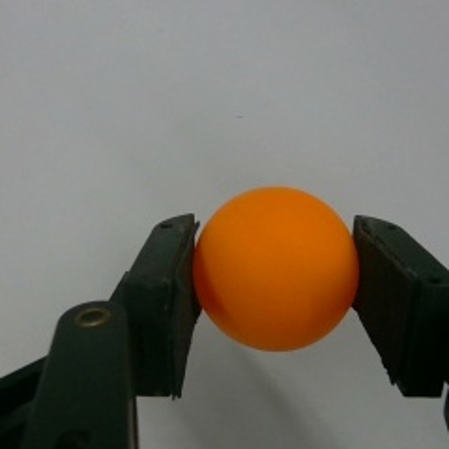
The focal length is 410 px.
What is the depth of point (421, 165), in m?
0.198
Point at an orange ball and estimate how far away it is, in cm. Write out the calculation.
Pixel: (275, 251)
Edge pixels: (217, 210), (333, 327)
Apparent span = √((333 − 217)² + (327 − 210)²) = 165 px
True span ≈ 3.3 cm
Depth = focal length × true span / apparent span = 410 × 3.3 / 165 = 8.2 cm
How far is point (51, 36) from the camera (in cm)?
19.6
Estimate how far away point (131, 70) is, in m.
0.195
